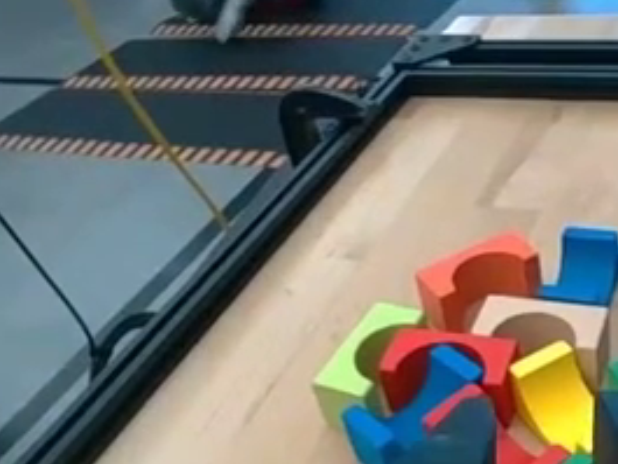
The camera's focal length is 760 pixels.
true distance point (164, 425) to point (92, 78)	139.0 inches
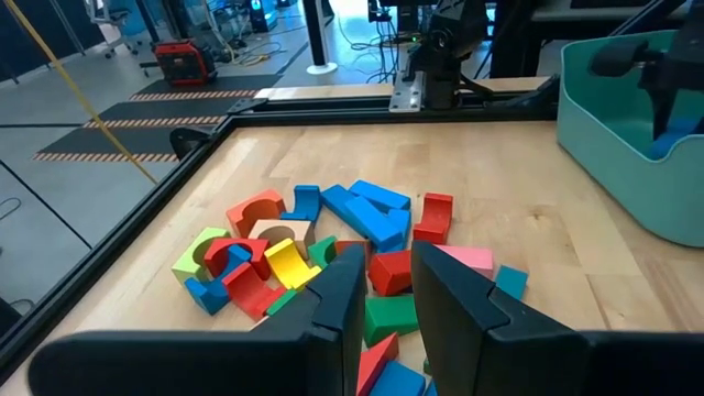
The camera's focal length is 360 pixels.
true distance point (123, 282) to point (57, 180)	104.9 inches
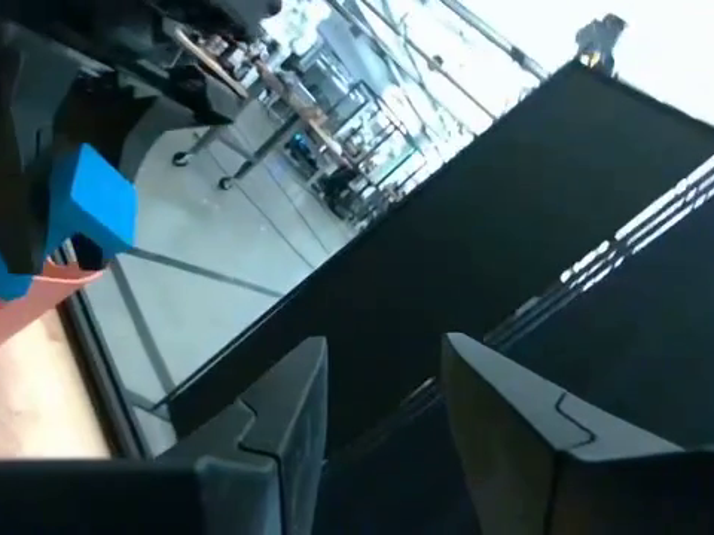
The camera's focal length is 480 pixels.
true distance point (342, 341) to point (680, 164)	37.3 inches
